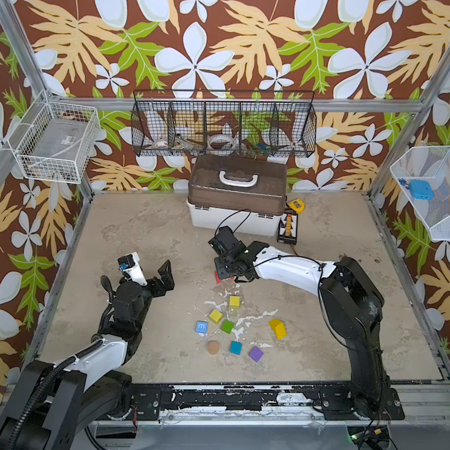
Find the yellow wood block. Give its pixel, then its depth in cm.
(279, 328), 86.6 cm
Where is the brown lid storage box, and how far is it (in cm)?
(248, 195), 92.7 cm
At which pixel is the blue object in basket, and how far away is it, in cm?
(421, 189), 86.9 cm
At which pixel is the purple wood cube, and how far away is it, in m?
(256, 353), 0.833 m
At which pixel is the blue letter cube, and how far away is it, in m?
(201, 327), 0.868 m
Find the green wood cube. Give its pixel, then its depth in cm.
(227, 326), 88.7 cm
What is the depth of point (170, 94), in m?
0.936
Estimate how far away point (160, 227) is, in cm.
111.9
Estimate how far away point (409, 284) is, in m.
1.025
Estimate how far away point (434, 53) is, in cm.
85.2
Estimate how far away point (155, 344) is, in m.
0.857
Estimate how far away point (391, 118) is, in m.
1.013
